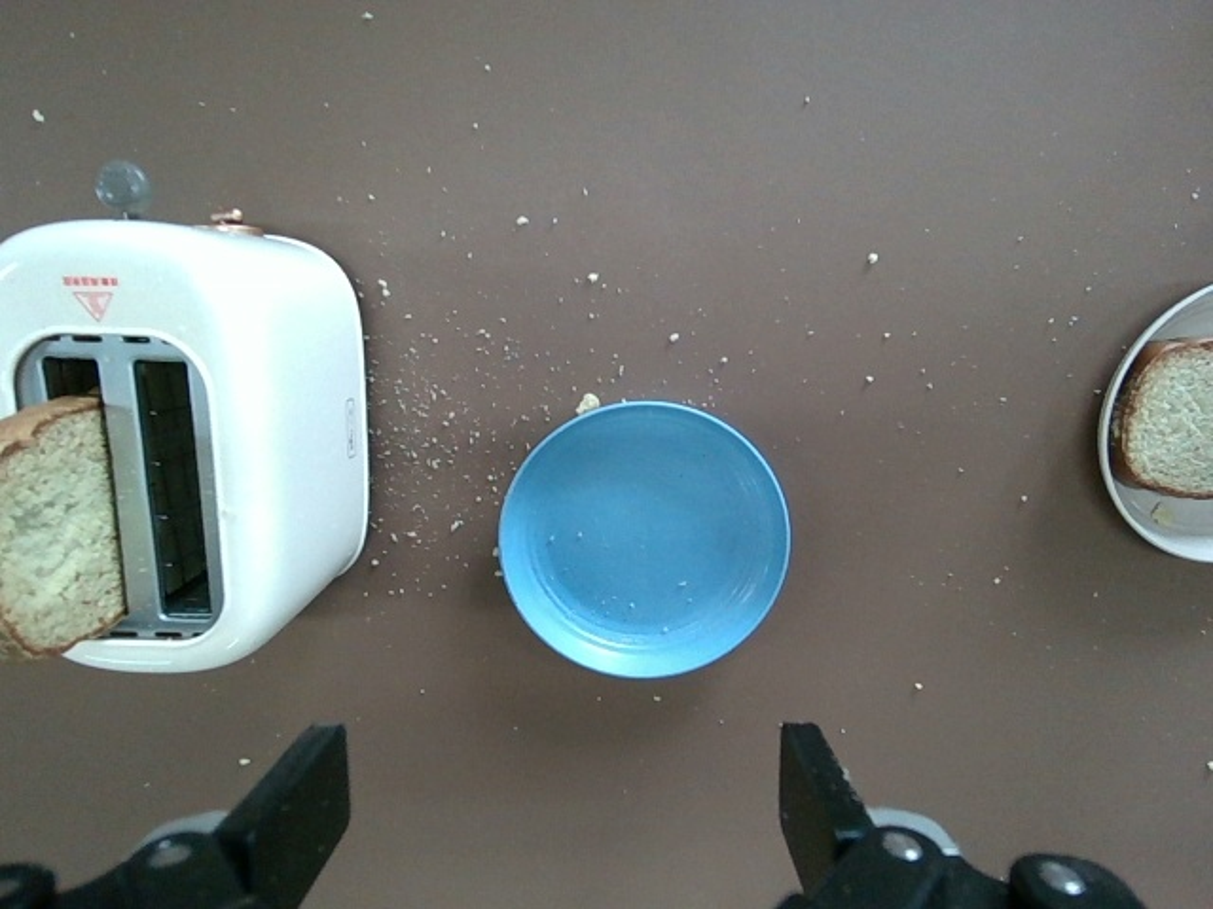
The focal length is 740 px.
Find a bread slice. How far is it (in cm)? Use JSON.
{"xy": [61, 559], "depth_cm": 32.5}
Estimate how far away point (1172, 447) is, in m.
0.49
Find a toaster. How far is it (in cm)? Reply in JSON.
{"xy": [217, 336], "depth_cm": 33.1}
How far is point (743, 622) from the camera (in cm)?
51.4
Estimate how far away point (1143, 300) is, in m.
0.49
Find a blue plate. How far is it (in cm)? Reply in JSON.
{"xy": [647, 534], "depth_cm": 51.7}
